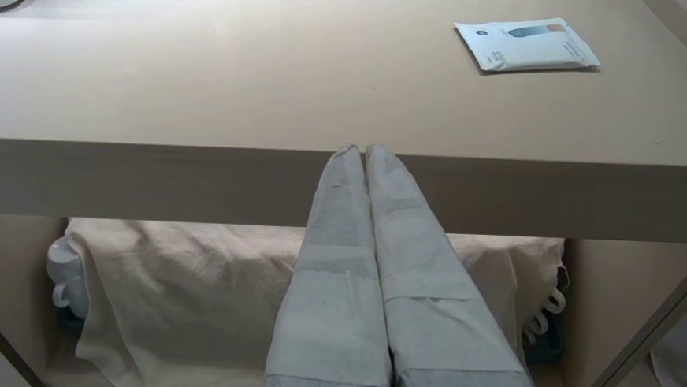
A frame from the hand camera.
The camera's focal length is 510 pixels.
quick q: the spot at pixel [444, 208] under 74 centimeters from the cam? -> yes
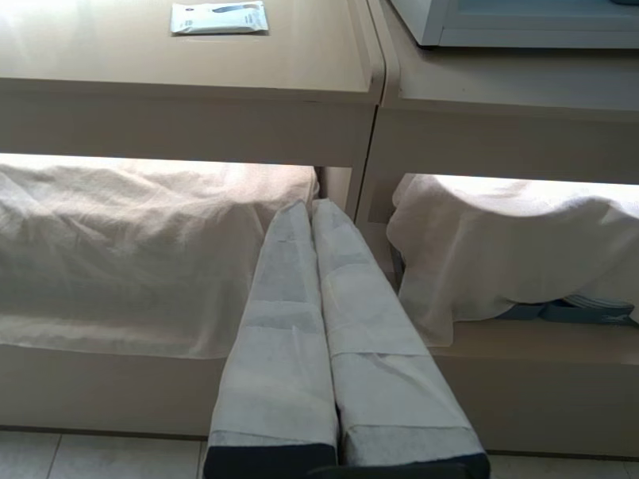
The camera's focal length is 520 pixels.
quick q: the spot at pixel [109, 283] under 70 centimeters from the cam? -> no
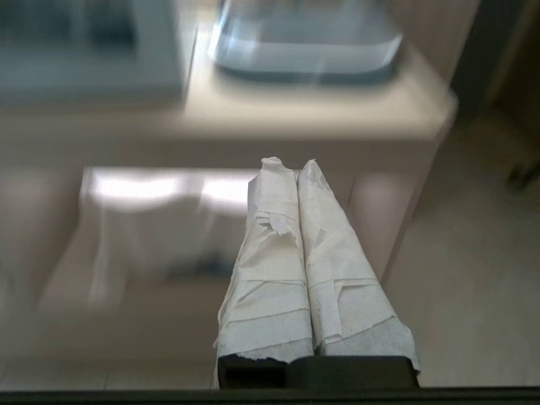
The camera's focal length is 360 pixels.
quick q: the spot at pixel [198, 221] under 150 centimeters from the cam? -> yes
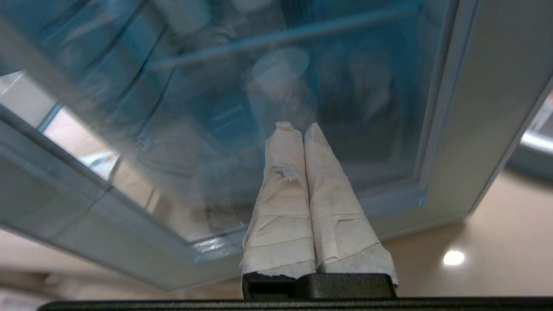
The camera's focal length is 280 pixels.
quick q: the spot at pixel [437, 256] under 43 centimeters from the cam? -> yes
